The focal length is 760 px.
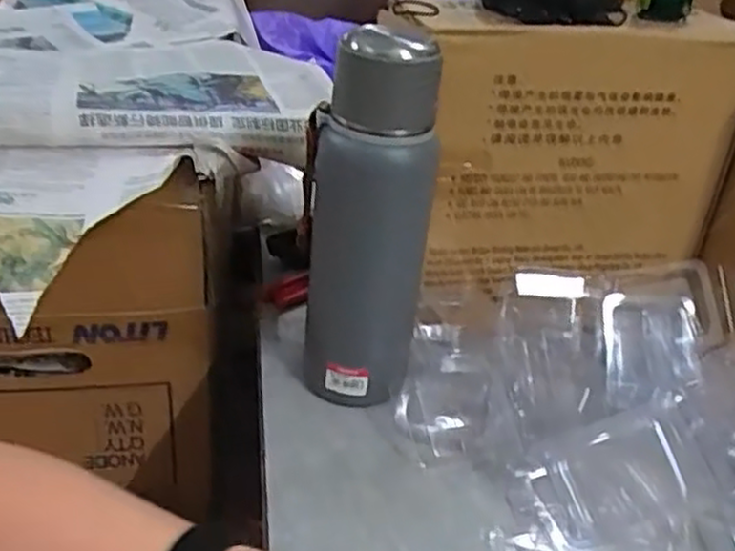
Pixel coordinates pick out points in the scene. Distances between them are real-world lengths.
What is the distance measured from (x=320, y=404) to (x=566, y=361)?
0.212 metres

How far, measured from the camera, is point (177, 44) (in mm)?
851

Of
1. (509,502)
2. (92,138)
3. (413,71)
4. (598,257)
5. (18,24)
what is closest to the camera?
(413,71)

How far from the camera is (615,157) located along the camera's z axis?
620mm

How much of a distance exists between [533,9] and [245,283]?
3.045 feet

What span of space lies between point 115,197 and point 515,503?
13.85 inches

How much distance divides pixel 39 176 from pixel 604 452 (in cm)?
44.8

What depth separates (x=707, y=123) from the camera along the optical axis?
0.615 m

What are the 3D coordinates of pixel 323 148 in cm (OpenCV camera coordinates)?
(-3.0, -8.6, 50.9)

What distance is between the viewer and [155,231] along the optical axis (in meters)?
0.651

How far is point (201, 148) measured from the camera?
60.4 cm

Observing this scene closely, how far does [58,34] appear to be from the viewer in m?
0.898

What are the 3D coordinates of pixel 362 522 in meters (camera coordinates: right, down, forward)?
(-0.003, 0.163, 0.496)

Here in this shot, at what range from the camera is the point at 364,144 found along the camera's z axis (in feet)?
1.602

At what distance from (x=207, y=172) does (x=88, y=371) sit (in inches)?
9.67

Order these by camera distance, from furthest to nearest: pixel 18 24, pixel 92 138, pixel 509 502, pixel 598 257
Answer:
pixel 18 24 → pixel 598 257 → pixel 92 138 → pixel 509 502

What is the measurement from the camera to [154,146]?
1.973 ft

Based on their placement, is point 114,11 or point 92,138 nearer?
point 92,138

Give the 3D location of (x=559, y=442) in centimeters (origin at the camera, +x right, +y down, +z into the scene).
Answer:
(12.6, 11.0, 49.5)

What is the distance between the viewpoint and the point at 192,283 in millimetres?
691

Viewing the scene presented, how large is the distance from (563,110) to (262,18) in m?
0.722

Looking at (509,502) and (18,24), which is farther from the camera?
(18,24)

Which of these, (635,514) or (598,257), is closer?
(635,514)
